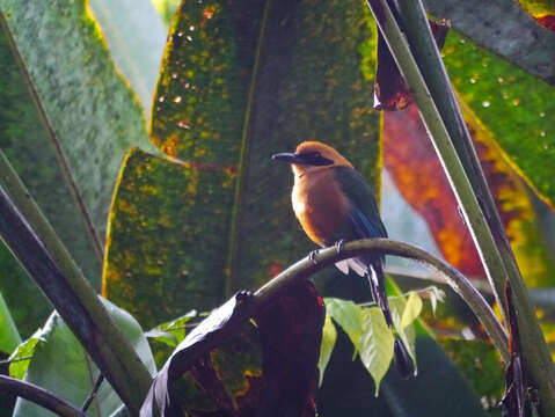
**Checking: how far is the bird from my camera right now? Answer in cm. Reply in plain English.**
About 199 centimetres.

